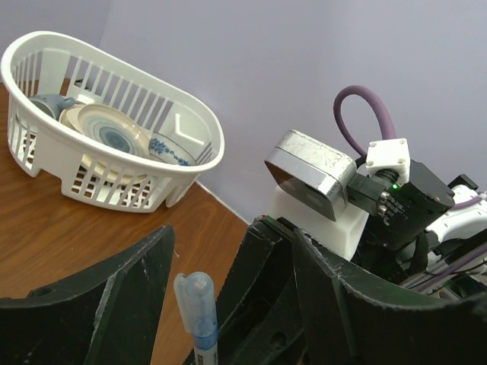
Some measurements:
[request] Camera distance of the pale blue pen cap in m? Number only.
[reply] 0.11
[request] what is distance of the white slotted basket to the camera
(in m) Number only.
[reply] 0.59
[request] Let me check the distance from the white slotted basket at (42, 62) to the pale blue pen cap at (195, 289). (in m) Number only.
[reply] 0.68
